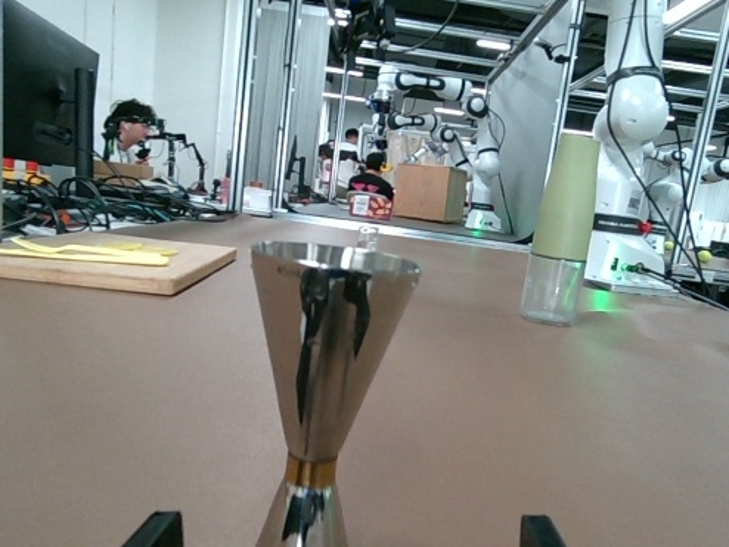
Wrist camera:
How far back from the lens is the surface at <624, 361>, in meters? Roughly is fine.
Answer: The surface at <624, 361> sits about 0.56 meters away.
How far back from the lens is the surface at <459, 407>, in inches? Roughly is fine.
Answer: 15 inches from the camera.
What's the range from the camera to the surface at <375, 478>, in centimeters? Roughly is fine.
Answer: Its depth is about 27 centimeters.
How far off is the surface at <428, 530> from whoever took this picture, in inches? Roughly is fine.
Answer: Its depth is about 9 inches.
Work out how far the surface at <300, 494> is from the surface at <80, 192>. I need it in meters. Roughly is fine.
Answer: About 1.46 meters, straight-line.
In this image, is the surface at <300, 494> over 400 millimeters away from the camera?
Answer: No
